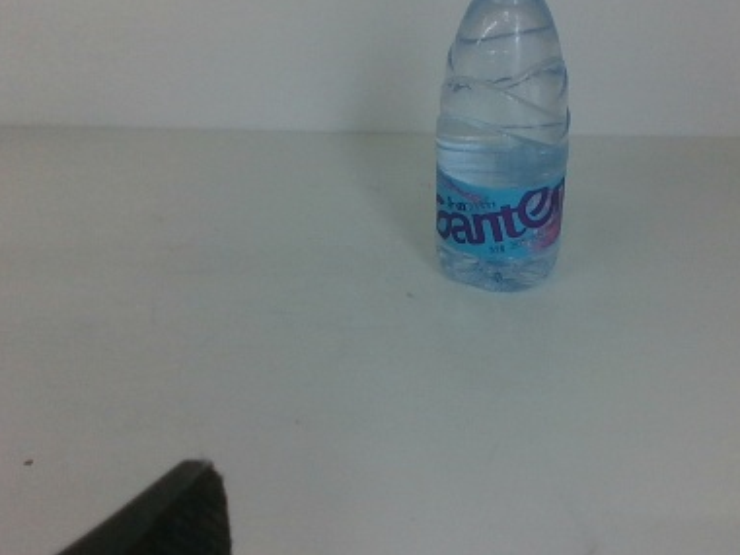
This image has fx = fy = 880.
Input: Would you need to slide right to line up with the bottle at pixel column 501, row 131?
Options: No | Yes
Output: Yes
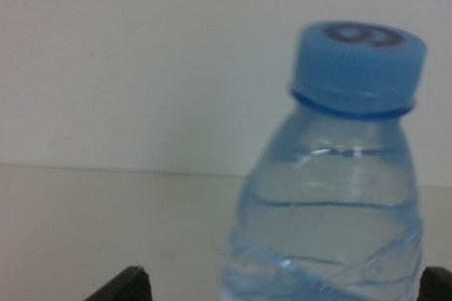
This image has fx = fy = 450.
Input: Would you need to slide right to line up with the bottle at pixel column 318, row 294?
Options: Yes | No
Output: Yes
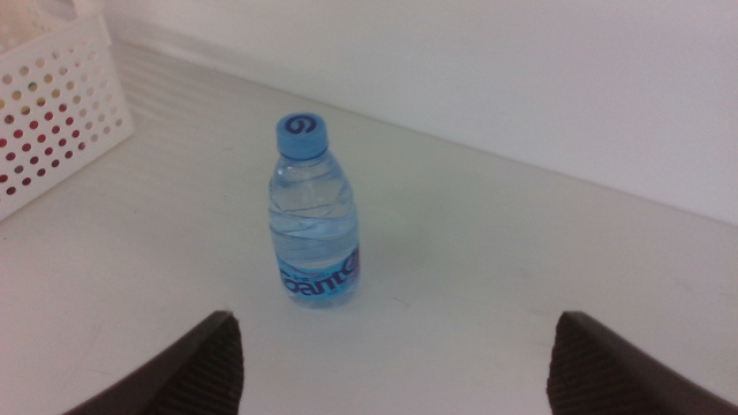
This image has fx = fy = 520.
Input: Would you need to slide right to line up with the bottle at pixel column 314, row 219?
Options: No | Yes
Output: No
